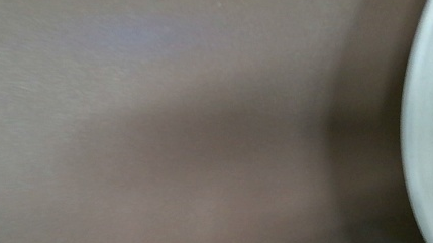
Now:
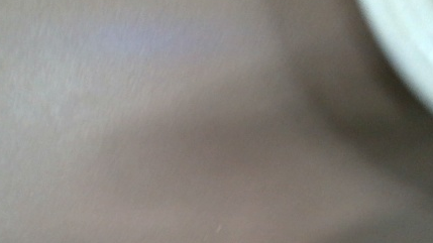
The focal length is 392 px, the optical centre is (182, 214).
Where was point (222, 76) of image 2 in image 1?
[288, 223]
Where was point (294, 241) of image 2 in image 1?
out of view
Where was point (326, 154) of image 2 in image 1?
out of view
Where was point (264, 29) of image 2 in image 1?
[327, 192]
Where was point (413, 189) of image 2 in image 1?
out of view
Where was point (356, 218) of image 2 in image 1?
out of view
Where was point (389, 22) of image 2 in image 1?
out of view
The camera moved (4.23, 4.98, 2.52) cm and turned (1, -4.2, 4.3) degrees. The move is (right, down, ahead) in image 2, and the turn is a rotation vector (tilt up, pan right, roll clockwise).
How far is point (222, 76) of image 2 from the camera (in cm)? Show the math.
In image 1: (288, 223)
Lens distortion: small
With the camera's turn undone = (288, 223) rotated by (-1, 4.2, -4.3) degrees = (320, 221)
Disparity in y = 221 - 76 = 145 px
Pixels from centre = 221 - 214 = 7 px
Depth = (focal length * move down - pixels from centre * move ahead) / disparity = (392 * 4.98 - 7 * 2.52) / 145 = (1952.16 - 17.64) / 145 = 1934.52 / 145 = 13.3 cm
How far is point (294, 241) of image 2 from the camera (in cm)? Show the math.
In image 1: out of view, so can't triangulate
Depth by eye: about 14.6 cm
